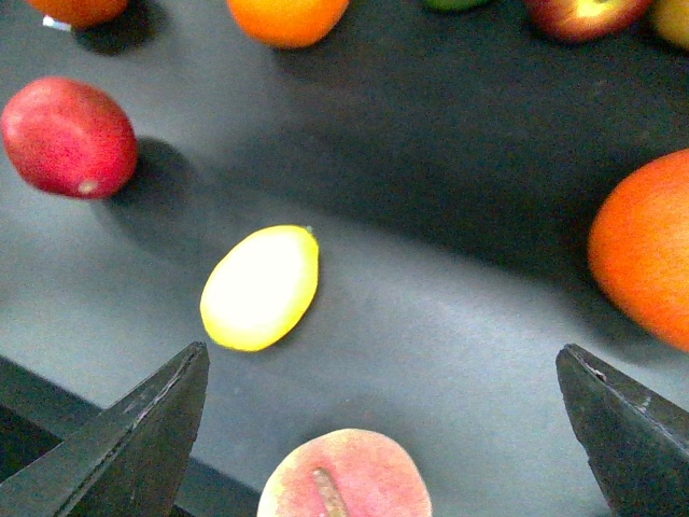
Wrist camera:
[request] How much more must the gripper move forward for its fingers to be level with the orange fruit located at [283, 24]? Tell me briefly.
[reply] Close to 250 millimeters.
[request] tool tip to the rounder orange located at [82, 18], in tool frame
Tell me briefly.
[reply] Head 220 millimeters left, 69 millimeters up and 318 millimeters forward.
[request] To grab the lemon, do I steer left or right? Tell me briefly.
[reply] My answer: left.
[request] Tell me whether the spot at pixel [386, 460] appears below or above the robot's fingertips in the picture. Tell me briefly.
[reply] The spot at pixel [386, 460] appears below the robot's fingertips in the picture.
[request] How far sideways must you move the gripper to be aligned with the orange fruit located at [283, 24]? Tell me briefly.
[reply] My estimate is 49 millimeters left.
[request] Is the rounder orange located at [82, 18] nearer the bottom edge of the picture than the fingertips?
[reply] No.
